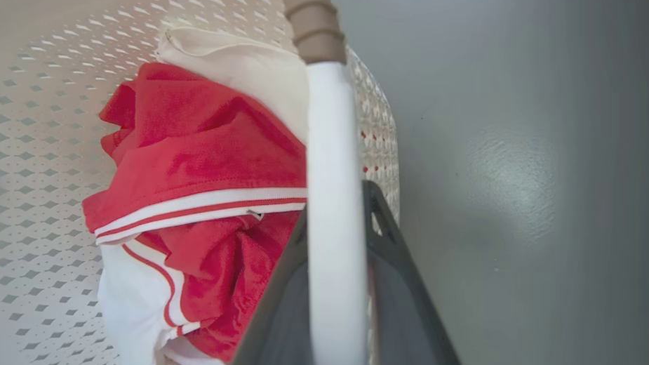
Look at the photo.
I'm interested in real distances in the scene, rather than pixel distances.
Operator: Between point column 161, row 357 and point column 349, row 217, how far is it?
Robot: 18.8 centimetres
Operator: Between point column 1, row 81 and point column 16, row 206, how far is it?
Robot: 8.3 centimetres
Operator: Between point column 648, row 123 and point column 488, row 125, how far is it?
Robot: 7.8 centimetres
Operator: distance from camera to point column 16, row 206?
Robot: 22.8 centimetres
